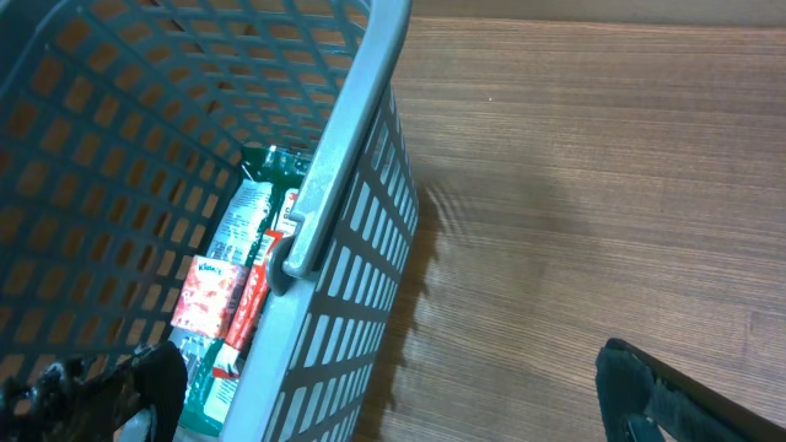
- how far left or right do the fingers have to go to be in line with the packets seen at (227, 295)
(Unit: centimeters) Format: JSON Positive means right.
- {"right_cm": -16.2}
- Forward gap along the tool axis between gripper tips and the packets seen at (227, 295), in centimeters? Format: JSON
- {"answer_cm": 24.5}
